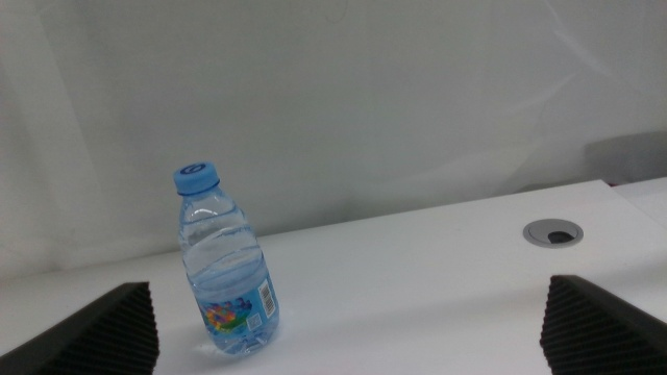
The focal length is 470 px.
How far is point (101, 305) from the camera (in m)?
0.102
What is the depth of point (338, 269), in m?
0.501
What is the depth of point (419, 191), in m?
0.612
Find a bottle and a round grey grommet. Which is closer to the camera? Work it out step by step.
Bottle: at (223, 255), depth ≈ 37.0 cm
Round grey grommet: at (554, 233), depth ≈ 48.8 cm
Depths: 37.0 < 48.8
Closer to the camera: bottle
